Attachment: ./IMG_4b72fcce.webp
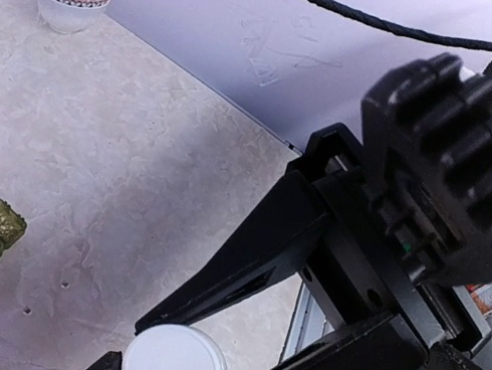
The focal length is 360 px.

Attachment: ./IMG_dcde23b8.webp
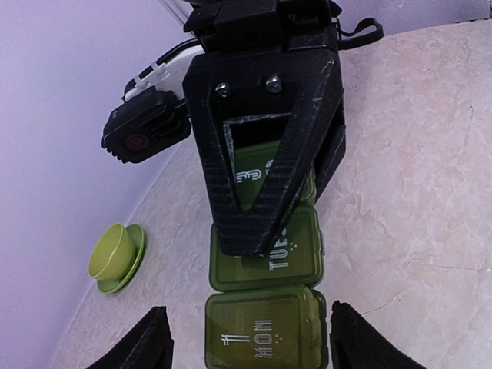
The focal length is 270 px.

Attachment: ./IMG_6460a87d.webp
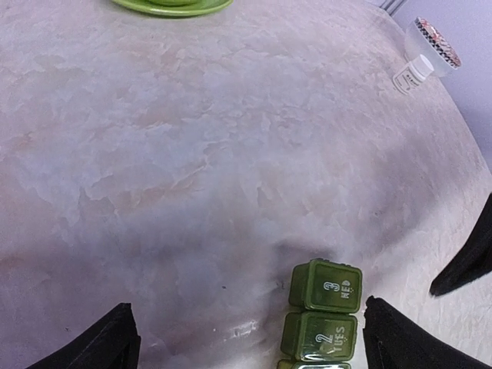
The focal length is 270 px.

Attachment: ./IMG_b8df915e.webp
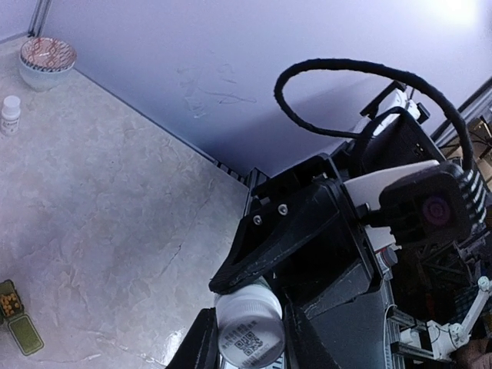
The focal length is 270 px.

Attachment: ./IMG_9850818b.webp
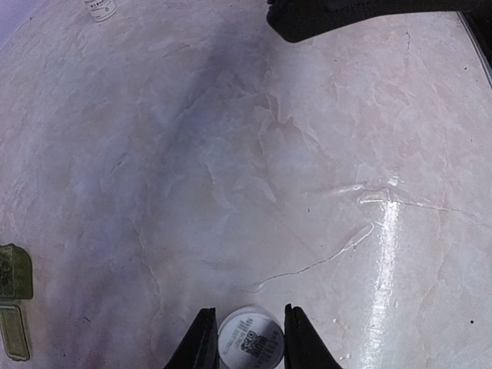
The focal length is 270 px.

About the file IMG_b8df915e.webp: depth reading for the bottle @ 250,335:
3 in
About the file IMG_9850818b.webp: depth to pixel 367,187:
6 in
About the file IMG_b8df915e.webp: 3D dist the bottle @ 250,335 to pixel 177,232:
14 in
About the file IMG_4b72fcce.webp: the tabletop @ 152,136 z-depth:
17 in
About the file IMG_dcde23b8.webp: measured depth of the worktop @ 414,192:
9 in
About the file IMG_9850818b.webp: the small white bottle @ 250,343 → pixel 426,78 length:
9 in
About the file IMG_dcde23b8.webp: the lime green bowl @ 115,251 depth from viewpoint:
15 in
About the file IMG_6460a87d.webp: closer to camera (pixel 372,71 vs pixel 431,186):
pixel 431,186
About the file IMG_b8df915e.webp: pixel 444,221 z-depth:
4 in
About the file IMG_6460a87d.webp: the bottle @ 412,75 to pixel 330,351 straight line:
14 in
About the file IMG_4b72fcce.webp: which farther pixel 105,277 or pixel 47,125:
pixel 47,125
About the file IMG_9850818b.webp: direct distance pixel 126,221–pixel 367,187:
6 in
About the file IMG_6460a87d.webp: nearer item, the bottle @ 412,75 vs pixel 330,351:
pixel 330,351
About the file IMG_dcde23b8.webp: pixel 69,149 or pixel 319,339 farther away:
pixel 69,149
